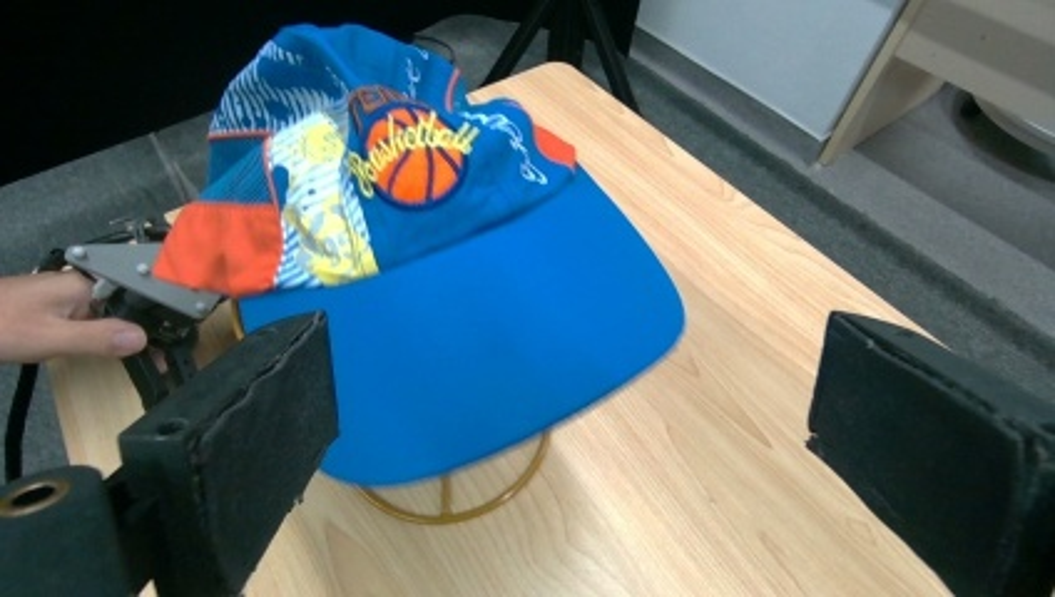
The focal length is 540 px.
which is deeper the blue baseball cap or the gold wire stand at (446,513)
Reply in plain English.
Of the blue baseball cap and the gold wire stand at (446,513), the one sitting further away is the gold wire stand.
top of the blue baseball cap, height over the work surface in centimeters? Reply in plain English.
The top of the blue baseball cap is 27.1 cm above the work surface.
